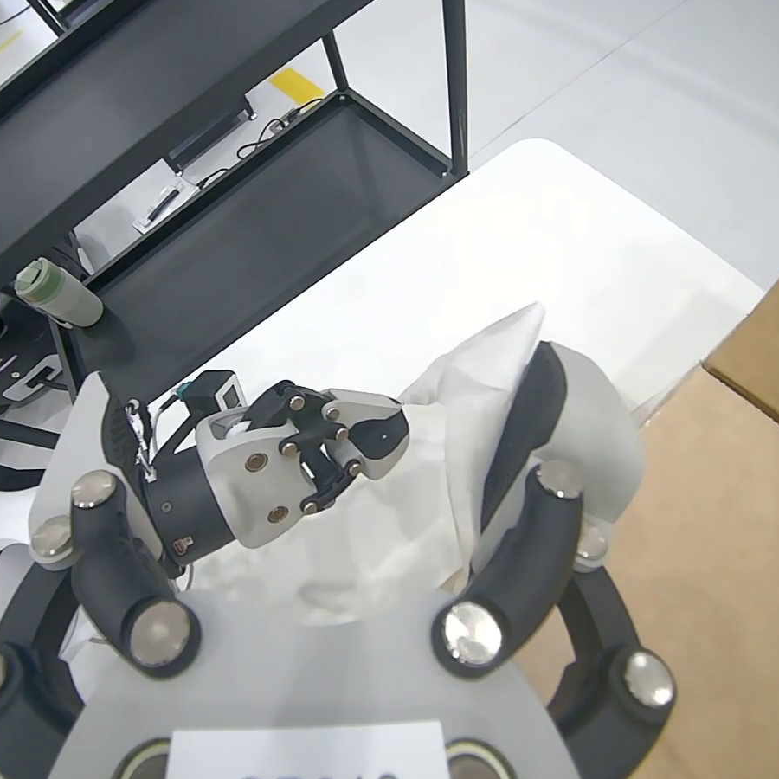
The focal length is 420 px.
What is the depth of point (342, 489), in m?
0.248
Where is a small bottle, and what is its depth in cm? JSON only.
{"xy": [41, 284], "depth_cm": 66.0}
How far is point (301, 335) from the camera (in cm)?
42.1
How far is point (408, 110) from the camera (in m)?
1.286
